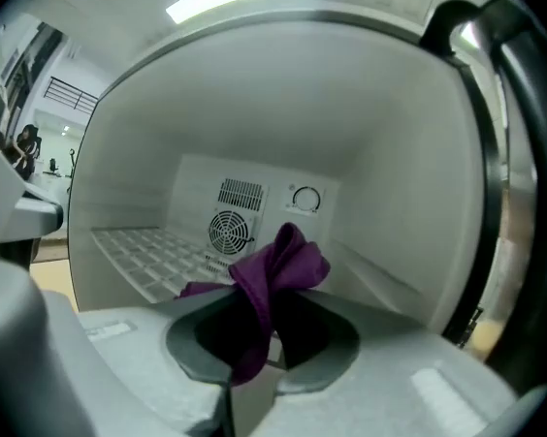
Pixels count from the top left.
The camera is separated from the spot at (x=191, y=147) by 24.1 cm.
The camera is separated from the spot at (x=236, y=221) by 25.6 cm.
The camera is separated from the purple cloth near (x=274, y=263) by 9.8 cm.
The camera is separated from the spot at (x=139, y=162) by 19.8 cm.
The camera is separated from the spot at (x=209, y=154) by 26.0 cm.
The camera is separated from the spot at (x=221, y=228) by 26.0 cm.
